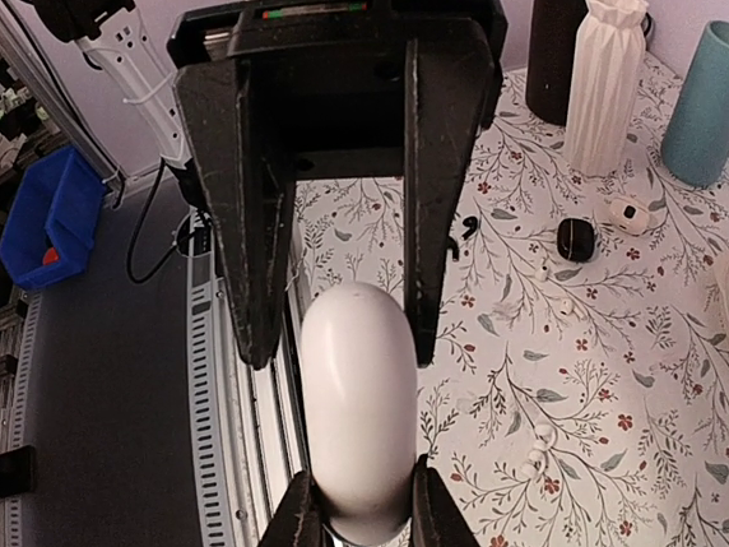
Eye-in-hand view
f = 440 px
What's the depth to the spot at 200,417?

45.8 cm.

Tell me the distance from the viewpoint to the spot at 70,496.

43.1 cm.

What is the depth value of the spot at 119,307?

57.5 cm.

